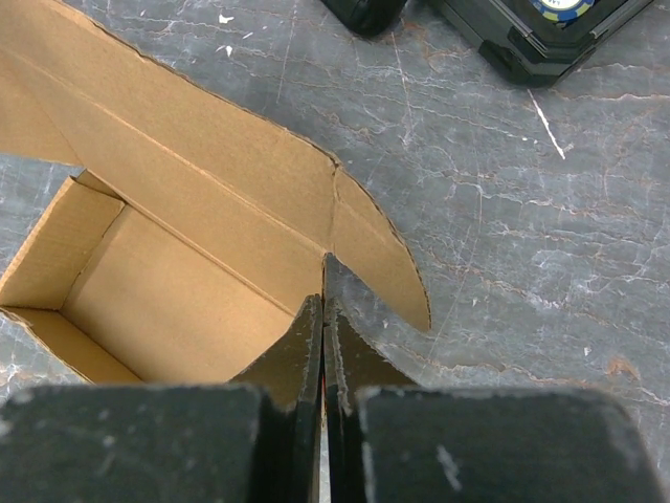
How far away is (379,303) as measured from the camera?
0.951ft

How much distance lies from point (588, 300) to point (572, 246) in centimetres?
3.4

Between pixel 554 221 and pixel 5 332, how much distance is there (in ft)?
1.231

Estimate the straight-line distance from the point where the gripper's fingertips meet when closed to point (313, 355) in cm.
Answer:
5.6

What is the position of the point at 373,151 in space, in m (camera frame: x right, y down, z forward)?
(0.026, -0.067, 0.304)

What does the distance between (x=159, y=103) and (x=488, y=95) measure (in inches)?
9.13

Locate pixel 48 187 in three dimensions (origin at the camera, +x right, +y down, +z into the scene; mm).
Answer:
(-205, -46, 319)

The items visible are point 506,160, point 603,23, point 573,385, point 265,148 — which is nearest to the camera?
point 265,148

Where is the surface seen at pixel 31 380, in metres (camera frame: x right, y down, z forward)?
(-0.206, 0.088, 0.301)

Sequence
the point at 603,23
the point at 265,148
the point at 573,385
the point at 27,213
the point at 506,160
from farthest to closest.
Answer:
the point at 27,213 > the point at 506,160 > the point at 573,385 > the point at 603,23 > the point at 265,148

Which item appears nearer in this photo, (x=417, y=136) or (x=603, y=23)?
(x=603, y=23)

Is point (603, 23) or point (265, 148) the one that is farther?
point (603, 23)

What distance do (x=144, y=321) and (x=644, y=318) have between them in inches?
12.36

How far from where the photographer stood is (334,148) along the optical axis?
0.306 meters

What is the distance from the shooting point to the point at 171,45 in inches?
12.87

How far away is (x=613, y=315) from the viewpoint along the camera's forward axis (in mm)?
278

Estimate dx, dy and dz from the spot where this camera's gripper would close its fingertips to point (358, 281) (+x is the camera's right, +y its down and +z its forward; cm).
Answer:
(1.9, 0.2, 14.3)

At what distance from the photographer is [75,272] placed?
299 mm

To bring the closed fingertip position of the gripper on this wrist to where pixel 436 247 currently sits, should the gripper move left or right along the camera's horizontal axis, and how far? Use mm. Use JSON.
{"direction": "right", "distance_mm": 69}

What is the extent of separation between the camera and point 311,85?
314 millimetres

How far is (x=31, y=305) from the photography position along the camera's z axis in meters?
0.280

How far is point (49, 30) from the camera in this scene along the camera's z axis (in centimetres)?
14.7

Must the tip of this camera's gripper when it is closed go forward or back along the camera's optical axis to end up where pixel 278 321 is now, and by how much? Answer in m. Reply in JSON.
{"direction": "forward", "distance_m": 0.135}

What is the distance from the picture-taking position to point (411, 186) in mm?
298

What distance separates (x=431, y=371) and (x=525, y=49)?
19.5 cm

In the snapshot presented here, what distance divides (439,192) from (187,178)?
17.7cm

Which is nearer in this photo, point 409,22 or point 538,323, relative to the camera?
point 538,323
